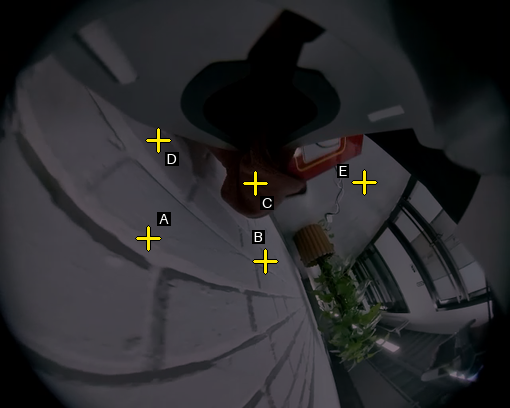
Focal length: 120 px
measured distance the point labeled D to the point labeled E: 1.60 metres
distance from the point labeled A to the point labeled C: 0.09 metres
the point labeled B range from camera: 0.29 metres
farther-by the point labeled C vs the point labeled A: 0.05 metres
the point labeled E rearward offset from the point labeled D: 0.92 metres
